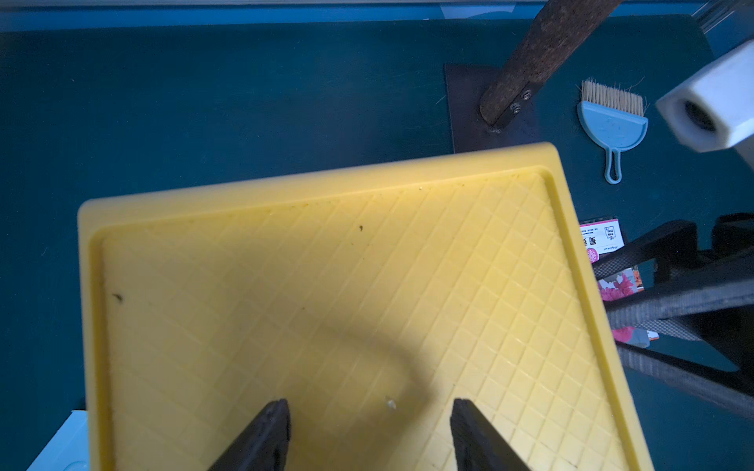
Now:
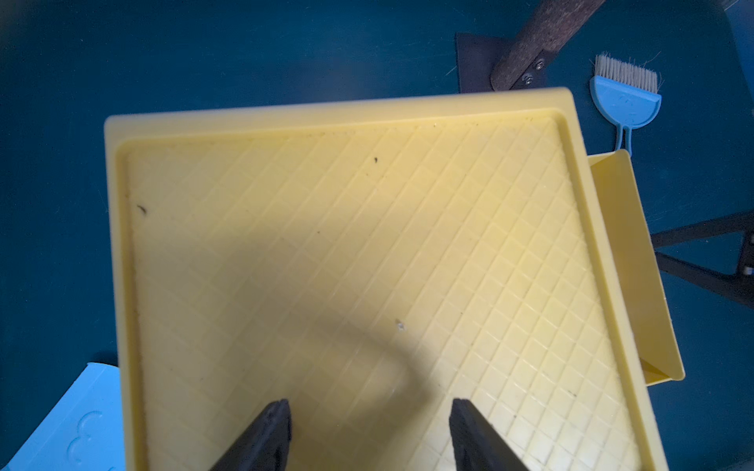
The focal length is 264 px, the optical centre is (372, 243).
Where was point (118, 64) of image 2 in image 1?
[110, 104]
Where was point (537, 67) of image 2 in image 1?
[525, 98]
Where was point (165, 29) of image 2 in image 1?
[157, 67]
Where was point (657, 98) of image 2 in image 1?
[644, 121]
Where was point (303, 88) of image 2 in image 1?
[294, 122]
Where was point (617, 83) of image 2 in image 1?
[604, 108]
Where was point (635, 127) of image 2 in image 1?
[624, 150]
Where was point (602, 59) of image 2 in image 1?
[588, 85]
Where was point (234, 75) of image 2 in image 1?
[225, 111]
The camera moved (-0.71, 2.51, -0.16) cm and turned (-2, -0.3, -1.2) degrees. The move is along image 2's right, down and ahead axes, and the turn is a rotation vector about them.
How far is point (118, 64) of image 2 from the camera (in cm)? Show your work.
Same point in image 1: (110, 104)
Lens distortion: small, but non-square pixels can throw off triangulation
Estimated depth: about 31.3 cm
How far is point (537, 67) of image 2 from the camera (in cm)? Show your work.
Same point in image 1: (525, 98)
Lens distortion: small, but non-square pixels can throw off triangulation
Estimated depth: about 32.6 cm
